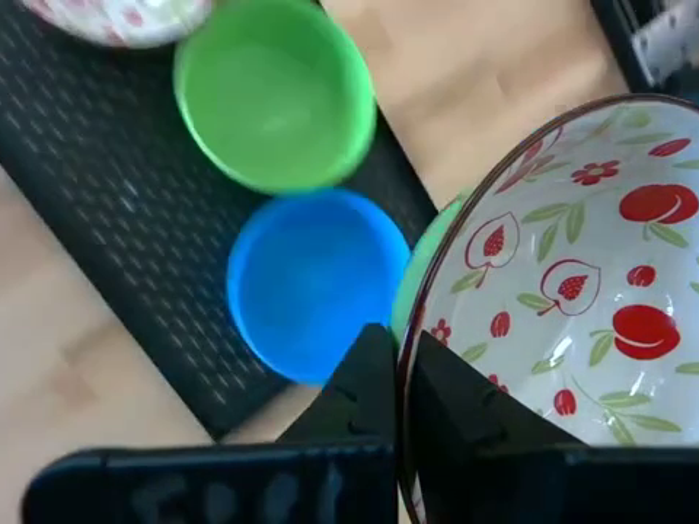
<question>Say whether the surface at x=682, y=37 is located less than 70 cm from the camera that shot this.</question>
<answer>Yes.</answer>
<question>Please give distance of the surface at x=425, y=77 from the surface at x=450, y=433. Roughly is fine.</question>
<answer>37 cm.</answer>
<question>Find the real distance, not the image one, between the surface at x=268, y=408 and the surface at x=613, y=73. Roughly is fine.</question>
<answer>47 cm.</answer>
<question>Is the distance from the camera to the surface at x=481, y=348 smaller than the distance from the camera to the surface at x=613, y=73?</question>
<answer>Yes.</answer>
<question>The surface at x=268, y=408 is how far from the camera? Roughly is fine.</question>
<answer>33 cm.</answer>
